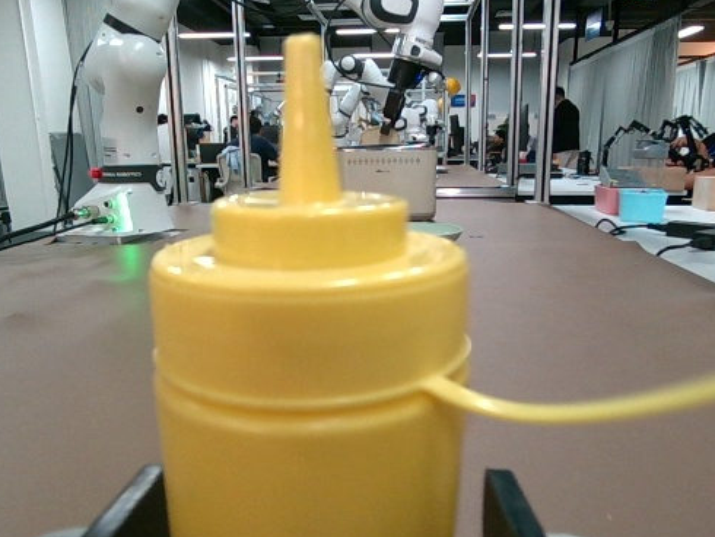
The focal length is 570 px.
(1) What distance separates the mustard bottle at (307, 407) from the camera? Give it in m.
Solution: 0.084 m
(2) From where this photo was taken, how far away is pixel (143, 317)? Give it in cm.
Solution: 62.5 cm
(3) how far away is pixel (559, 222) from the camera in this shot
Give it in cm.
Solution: 130.7 cm
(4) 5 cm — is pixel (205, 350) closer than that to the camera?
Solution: No
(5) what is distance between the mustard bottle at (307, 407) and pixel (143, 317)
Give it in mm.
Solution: 587 mm
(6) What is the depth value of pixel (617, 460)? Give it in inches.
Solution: 12.8 in
